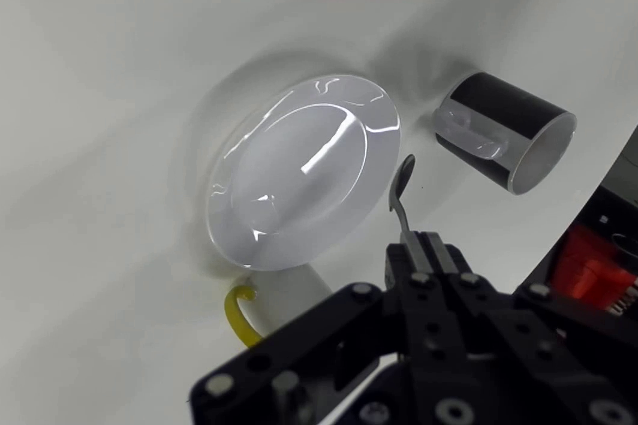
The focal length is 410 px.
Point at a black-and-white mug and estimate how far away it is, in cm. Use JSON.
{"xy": [505, 109], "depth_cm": 37.4}
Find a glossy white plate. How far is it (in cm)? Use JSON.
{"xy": [298, 172], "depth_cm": 34.6}
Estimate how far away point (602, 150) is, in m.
0.819
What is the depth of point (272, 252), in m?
0.378
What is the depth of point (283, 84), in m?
0.291
